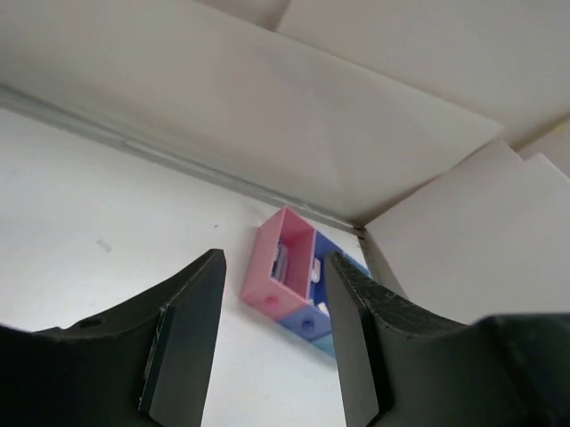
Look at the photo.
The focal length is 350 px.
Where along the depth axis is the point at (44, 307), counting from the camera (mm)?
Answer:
343 millimetres
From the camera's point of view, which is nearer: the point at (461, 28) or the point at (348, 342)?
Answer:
the point at (348, 342)
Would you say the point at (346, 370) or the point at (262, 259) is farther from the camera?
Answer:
the point at (262, 259)
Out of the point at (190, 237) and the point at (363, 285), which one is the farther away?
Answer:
the point at (190, 237)
